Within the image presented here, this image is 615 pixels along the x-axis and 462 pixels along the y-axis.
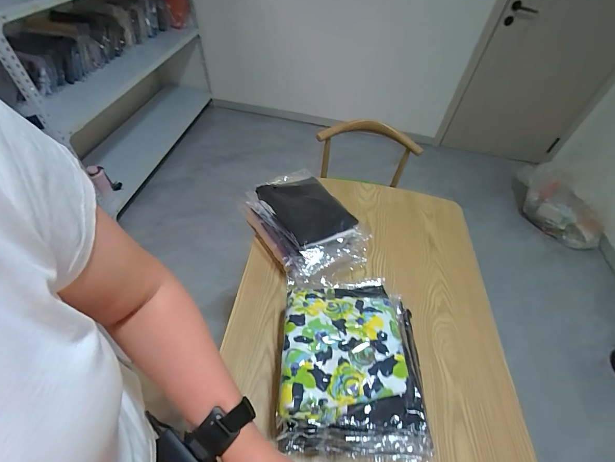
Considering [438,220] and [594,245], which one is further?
[594,245]

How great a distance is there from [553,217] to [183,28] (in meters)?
2.792

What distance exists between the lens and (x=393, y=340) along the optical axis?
1.681 ft

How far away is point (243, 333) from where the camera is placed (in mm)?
681

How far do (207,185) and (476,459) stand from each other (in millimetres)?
1953

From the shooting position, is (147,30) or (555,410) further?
(147,30)

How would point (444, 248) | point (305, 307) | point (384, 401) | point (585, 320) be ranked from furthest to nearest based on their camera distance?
point (585, 320), point (444, 248), point (305, 307), point (384, 401)

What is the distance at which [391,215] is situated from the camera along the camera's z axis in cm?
89.5

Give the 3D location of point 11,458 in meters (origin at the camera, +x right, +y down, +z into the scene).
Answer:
(-0.137, 0.105, 0.142)

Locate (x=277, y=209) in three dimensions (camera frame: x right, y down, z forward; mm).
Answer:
(-72, -51, 724)

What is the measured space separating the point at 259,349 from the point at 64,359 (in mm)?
502

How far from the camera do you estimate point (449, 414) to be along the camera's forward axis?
56.8 cm

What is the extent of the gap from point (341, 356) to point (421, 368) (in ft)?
0.708

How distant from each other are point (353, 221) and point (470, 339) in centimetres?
36.0

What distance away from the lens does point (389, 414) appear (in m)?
0.443

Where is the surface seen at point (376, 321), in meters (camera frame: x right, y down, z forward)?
(0.123, 0.160, 0.535)

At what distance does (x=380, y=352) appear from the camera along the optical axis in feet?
1.627

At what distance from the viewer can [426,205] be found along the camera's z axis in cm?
91.4

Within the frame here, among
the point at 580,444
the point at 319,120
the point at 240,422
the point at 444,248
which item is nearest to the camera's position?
the point at 240,422

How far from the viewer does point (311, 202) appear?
731 millimetres

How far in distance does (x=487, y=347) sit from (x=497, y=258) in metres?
1.545

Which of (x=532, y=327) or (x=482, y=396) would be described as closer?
(x=482, y=396)

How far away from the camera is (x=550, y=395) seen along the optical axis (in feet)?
4.837
